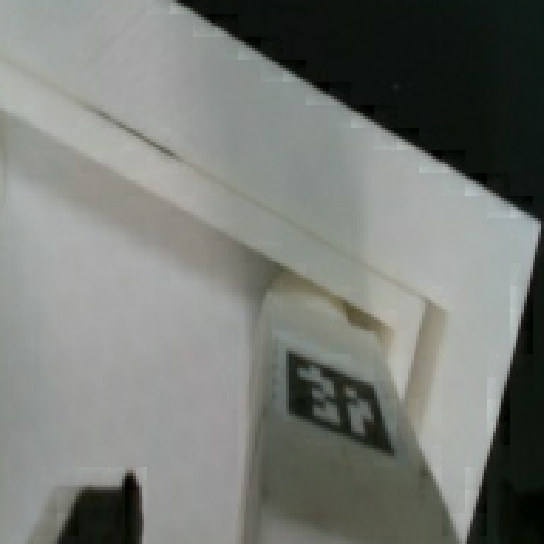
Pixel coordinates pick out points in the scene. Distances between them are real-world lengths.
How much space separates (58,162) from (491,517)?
16.2 cm

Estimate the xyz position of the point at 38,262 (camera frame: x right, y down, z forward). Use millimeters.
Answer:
(-74, -2, 145)

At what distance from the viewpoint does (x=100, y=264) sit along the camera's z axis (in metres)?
0.145

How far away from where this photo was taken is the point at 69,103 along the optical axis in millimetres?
116

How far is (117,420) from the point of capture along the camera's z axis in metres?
0.152

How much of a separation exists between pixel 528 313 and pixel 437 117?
0.164ft

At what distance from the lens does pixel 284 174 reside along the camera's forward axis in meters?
0.118

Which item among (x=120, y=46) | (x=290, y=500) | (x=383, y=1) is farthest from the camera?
(x=383, y=1)

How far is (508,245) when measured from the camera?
12.2 cm

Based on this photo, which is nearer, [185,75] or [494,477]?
[185,75]

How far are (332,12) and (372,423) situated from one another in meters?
0.082

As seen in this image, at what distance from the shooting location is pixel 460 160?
0.144 m

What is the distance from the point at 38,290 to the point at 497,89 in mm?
151

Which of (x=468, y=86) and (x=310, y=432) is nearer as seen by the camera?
(x=310, y=432)

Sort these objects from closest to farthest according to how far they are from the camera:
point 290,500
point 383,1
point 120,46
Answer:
point 290,500 → point 120,46 → point 383,1

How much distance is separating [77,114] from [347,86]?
0.078 m

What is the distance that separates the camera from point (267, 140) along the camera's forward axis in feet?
0.384

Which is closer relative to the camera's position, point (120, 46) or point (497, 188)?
point (120, 46)

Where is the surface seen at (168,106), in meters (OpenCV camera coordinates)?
(-0.026, -0.024, 0.116)

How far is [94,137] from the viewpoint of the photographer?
0.384 feet

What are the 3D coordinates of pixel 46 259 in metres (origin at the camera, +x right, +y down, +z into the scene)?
(-0.071, -0.002, 0.145)

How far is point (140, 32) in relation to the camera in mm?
114

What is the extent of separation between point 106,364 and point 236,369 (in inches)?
1.67
